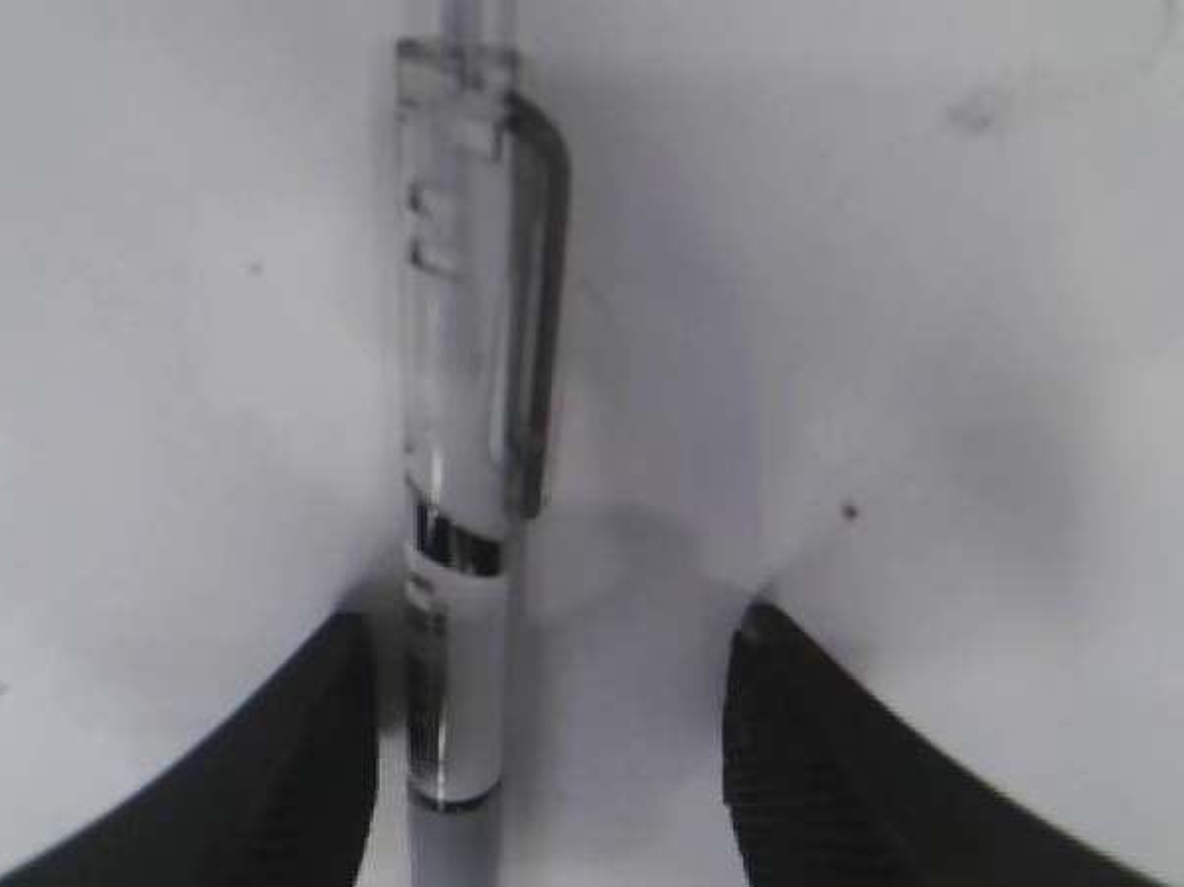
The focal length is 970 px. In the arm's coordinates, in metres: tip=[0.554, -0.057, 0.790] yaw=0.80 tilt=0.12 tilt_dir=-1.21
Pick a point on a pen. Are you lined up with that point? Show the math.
Pen: at (463, 496)
Going straight down, the gripper lands at: (546, 639)
Gap right in the image ≈ -0.008 m
Gap up in the image ≈ 0.027 m
Image right, in the arm's axes = (cos(yaw), sin(yaw)) = (cos(0.80), sin(0.80)) = (0.697, 0.717)
Image up, in the arm's axes = (-sin(yaw), cos(yaw)) = (-0.717, 0.697)
Move = gap right × image right + gap up × image up = -0.008 × (0.697, 0.717) + 0.027 × (-0.717, 0.697) = (-0.025, 0.013) m
New position = tip + move = (0.554, -0.057) + (-0.025, 0.013) = (0.529, -0.044) m
Length of the move = √((-0.025)² + 0.013²) = 0.028 m
Lined up (within 0.02 m)? 0.028 ≥ 0.02, so no
